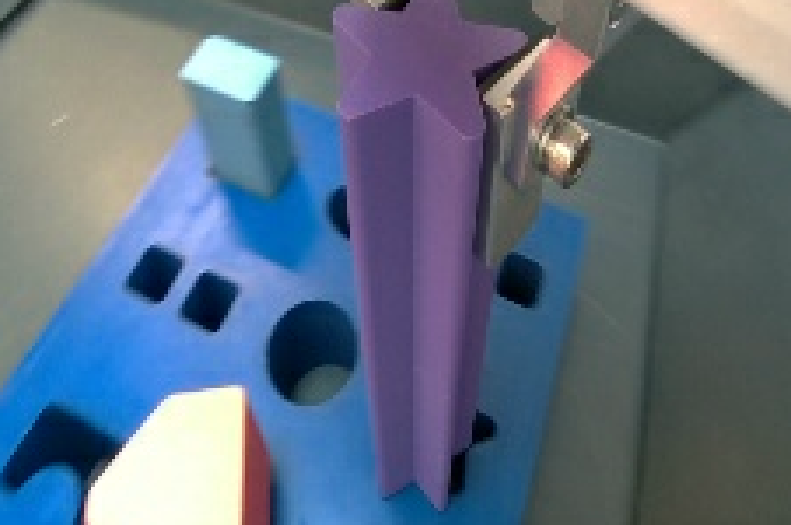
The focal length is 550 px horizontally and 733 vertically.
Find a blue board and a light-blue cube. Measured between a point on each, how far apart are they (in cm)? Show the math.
Blue board: at (204, 281), depth ≈ 27.4 cm
Light-blue cube: at (232, 85), depth ≈ 25.7 cm
Difference in the image plane ≈ 7.2 cm
Depth difference = 27.4 − 25.7 = 1.7 cm
Distance = √(difference in the image plane² + depth difference²) = √(7.2² + 1.7²) = 7.4 cm
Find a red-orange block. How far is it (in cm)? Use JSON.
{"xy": [180, 512], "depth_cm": 17.1}
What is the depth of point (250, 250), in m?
0.278
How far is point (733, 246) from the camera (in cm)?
29.7
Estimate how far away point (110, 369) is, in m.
0.248
